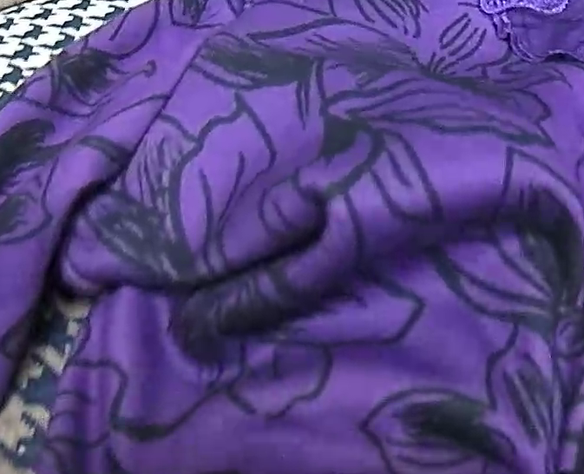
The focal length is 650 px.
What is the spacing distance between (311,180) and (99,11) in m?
0.245

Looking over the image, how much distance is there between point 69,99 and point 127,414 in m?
0.107

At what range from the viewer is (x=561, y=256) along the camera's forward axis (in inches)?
5.92

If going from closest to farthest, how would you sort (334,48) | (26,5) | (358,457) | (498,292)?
1. (358,457)
2. (498,292)
3. (334,48)
4. (26,5)

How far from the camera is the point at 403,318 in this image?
0.144 m

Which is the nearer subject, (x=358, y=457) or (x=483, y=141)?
(x=358, y=457)

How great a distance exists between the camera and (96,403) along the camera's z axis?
0.498 ft

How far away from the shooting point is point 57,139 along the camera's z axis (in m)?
0.190

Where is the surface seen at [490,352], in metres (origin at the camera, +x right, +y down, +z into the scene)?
(0.044, 0.025, 0.138)

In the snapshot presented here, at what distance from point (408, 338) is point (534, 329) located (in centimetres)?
3.0

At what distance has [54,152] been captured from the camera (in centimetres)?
18.5

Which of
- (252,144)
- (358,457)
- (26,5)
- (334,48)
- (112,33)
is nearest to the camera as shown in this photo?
(358,457)

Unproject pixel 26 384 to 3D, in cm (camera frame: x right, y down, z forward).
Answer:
(-8.5, 4.4, 18.9)

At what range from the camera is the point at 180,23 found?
0.759 ft

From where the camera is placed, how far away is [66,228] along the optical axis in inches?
7.01

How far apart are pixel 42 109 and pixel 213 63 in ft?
0.186

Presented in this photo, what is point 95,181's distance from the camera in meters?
0.178

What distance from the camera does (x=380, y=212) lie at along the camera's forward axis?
0.484 ft

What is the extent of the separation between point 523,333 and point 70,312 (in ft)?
0.464

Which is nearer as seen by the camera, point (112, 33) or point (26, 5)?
point (112, 33)

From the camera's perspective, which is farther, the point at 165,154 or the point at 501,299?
the point at 165,154

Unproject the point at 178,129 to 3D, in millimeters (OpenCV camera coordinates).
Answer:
(-32, -31, 181)

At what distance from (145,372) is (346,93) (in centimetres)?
9.2
